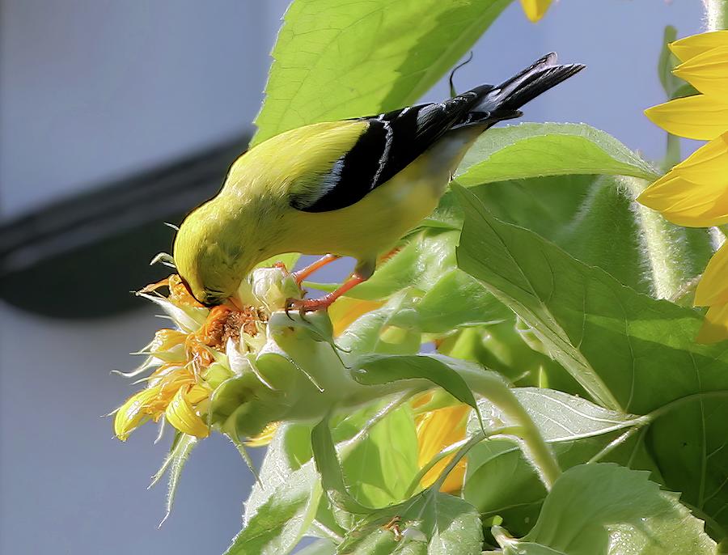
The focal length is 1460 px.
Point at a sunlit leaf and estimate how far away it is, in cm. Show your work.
Location: (548, 154)
Endpoints: (465, 155), (641, 158)
Apparent size = √((641 − 465)² + (158 − 155)²) = 176 px
Actual size ≈ 4.5 cm
Distance = focal length × actual size / apparent size = 1460 × 4.5 / 176 = 37.3 cm
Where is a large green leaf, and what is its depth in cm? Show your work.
Location: (595, 227)
Endpoints: (447, 193), (707, 259)
Apparent size = √((707 − 447)² + (259 − 193)²) = 268 px
Actual size ≈ 7.6 cm
Distance = focal length × actual size / apparent size = 1460 × 7.6 / 268 = 41.4 cm
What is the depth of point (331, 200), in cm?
45.3
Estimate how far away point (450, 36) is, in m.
0.409
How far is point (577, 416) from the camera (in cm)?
37.4
